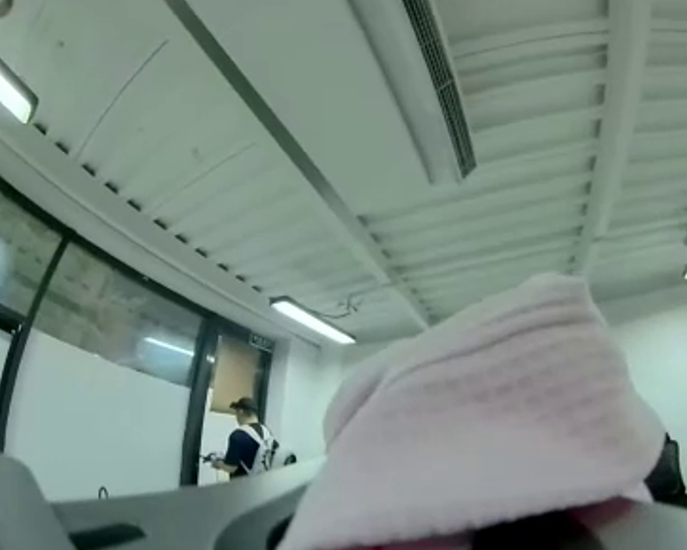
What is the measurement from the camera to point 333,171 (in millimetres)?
1498

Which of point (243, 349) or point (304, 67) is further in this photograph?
point (243, 349)

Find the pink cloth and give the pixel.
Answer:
[475,425]

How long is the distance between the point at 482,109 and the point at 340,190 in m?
0.895

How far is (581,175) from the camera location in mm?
1450

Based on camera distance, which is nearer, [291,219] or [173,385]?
[291,219]

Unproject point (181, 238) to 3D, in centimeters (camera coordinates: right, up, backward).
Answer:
(-144.6, 33.5, -250.6)

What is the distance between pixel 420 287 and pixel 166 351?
8.612ft

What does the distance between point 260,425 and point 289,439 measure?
33.82 inches

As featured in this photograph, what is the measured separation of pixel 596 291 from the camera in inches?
97.42

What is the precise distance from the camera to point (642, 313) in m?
2.074

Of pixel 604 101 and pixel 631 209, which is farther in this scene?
pixel 631 209

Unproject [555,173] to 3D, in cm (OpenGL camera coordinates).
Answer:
(134.6, 71.3, -149.9)

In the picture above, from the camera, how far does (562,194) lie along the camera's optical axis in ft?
5.304

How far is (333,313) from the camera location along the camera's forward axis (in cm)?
356.9

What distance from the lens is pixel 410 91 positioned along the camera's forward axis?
3.569ft

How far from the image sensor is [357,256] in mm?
2256

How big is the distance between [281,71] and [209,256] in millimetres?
2031
